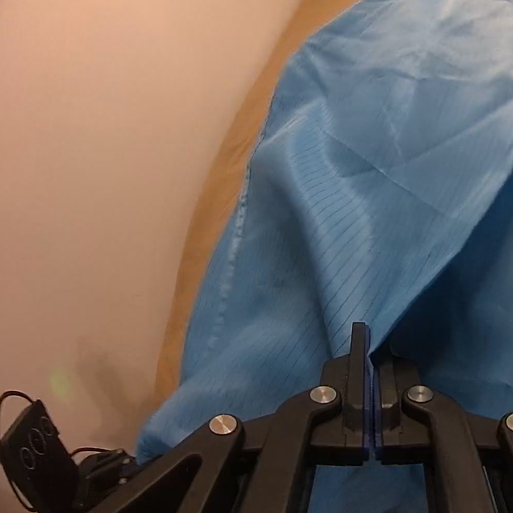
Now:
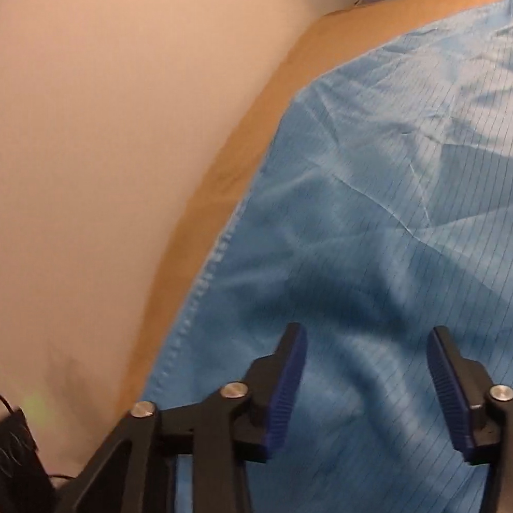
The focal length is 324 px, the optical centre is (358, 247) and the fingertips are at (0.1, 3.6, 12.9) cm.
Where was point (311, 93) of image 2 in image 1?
[302, 55]
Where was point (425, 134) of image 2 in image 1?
[399, 74]
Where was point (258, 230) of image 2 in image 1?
[263, 189]
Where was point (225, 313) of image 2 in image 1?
[246, 272]
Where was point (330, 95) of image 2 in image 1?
[319, 53]
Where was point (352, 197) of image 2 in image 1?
[333, 146]
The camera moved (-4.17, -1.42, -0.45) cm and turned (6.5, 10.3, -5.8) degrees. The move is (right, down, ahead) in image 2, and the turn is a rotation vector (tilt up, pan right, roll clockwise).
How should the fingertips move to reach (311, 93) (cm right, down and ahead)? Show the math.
Match in image 1: (302, 55)
Lens distortion: noticeable, but triangulation still works here
With the camera's turn undone = (302, 55) rotated by (-6.5, -10.3, 5.8) degrees = (263, 88)
Shift in x = 263 - 311 = -48 px
Pixels from centre = 263 - 358 = -95 px
Depth = (focal length × move right - pixels from centre × move ahead) / shift = (324 × (-4.17) - (-95) × (-0.45)) / (-48) = (-1351.08 - 42.75) / (-48) = -1393.83 / (-48) = 29.0 cm
Right of the camera ≈ -4.5 cm
Down from the camera ≈ -15.1 cm
Offset = (right, down, depth) - fingertips = (-4.5, -15.1, 29.0) - (0.1, 3.6, 12.9) = (-4.6, -18.7, 16.1) cm
If I closed now, would that point be between the fingertips? no
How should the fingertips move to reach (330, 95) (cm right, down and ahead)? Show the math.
Match in image 1: (319, 53)
Lens distortion: noticeable, but triangulation still works here
With the camera's turn undone = (319, 53) rotated by (-6.5, -10.3, 5.8) degrees = (280, 89)
Shift in x = 280 - 330 = -50 px
Pixels from centre = 280 - 358 = -78 px
Depth = (focal length × move right - pixels from centre × move ahead) / shift = (324 × (-4.17) - (-78) × (-0.45)) / (-50) = (-1351.08 - 35.1) / (-50) = -1386.18 / (-50) = 27.7 cm
Right of the camera ≈ -2.6 cm
Down from the camera ≈ -14.1 cm
Offset = (right, down, depth) - fingertips = (-2.6, -14.1, 27.7) - (0.1, 3.6, 12.9) = (-2.7, -17.7, 14.8) cm
If I closed now, would that point be between the fingertips? no
